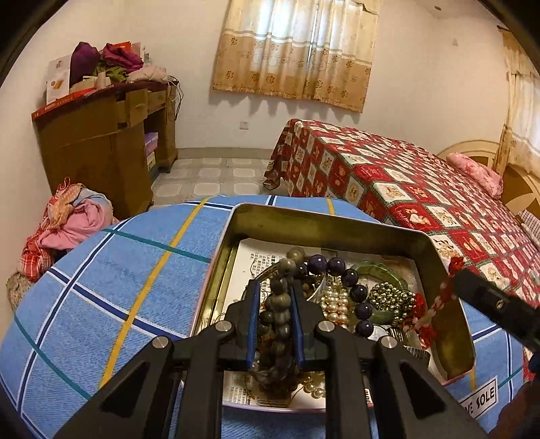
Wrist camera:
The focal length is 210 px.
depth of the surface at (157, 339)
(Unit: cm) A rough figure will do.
Somewhere near 6 centimeters.
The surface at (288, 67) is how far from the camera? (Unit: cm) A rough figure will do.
Maybe 139 centimeters.
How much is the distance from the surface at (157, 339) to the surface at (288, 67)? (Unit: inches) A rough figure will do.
Around 79 inches, point to point.
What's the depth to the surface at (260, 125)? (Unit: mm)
It's roughly 1809 millimeters from the lens.
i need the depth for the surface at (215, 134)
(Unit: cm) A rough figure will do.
Estimated at 178 centimeters.
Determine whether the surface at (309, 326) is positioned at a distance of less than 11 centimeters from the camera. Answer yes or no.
yes
